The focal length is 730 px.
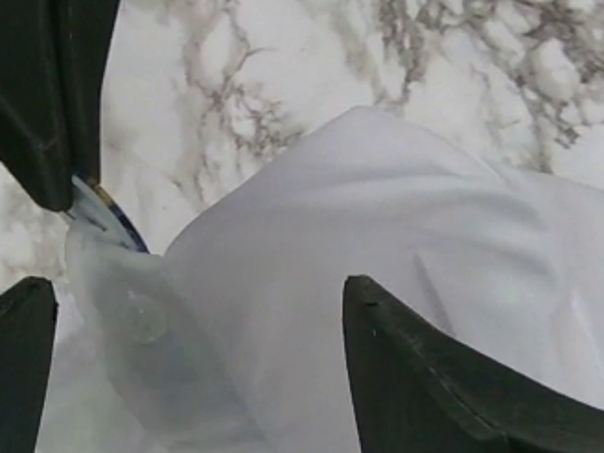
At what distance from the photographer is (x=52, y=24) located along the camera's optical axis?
122 mm

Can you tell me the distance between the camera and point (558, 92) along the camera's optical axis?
41.0 cm

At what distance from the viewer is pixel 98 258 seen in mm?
169

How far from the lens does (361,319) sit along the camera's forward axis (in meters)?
0.128

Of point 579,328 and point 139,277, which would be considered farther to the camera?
point 579,328

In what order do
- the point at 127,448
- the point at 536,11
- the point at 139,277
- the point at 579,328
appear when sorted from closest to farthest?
the point at 139,277 < the point at 127,448 < the point at 579,328 < the point at 536,11

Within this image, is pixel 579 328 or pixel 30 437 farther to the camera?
pixel 579 328

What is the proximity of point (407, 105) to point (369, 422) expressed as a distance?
31.4cm

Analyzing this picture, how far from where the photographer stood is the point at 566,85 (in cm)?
41.1

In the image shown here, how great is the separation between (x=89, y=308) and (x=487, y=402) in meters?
0.113

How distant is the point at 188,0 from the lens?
46.8 cm

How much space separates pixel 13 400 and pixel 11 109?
0.053 m

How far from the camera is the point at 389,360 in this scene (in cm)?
10.8

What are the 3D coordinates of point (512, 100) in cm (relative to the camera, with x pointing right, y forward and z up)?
(11.6, 41.2, 7.0)

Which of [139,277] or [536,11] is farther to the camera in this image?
[536,11]

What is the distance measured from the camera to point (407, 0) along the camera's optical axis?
1.462ft

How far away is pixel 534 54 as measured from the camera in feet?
1.380

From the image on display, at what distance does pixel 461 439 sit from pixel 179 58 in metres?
0.408

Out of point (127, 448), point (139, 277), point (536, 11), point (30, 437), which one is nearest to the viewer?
point (30, 437)

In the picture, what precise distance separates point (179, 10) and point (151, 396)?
34.6 cm

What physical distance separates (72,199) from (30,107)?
0.042 m

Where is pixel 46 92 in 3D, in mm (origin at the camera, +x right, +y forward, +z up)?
(-49, 133, 26)

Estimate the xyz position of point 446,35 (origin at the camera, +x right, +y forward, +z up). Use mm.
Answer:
(84, 433, 113)
